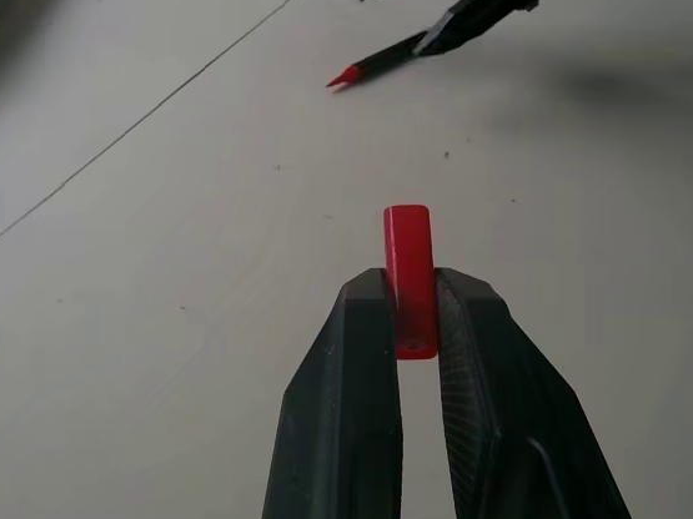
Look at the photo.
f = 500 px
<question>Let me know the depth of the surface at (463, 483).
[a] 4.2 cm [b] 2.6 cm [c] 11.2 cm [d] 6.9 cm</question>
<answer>d</answer>
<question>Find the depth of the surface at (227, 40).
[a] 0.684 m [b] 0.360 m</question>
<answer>b</answer>
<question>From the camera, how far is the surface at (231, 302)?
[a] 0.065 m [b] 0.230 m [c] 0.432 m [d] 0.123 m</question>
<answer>b</answer>
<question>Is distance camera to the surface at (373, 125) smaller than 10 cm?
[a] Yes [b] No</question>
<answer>b</answer>
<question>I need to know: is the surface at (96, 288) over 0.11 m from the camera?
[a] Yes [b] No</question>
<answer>a</answer>
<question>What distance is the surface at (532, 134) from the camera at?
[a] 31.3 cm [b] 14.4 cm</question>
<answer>a</answer>
